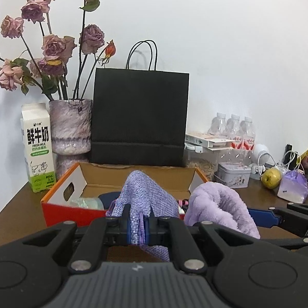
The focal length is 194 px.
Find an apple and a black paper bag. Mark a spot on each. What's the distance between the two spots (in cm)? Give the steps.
Apple: pixel (271, 178), depth ≈ 52.1 cm
Black paper bag: pixel (139, 118), depth ≈ 49.7 cm
Difference in the image plane ≈ 46.4 cm
Depth difference = 52.1 - 49.7 = 2.4 cm
Total distance = √(difference in the image plane² + depth difference²) = √(46.4² + 2.4²) = 46.5 cm
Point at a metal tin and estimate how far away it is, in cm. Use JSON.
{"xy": [234, 174], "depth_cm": 54.1}
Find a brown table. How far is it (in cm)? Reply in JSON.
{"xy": [10, 217], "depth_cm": 34.8}
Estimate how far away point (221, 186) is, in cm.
18.3
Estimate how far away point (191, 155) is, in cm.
54.3
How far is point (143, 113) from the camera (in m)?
0.49
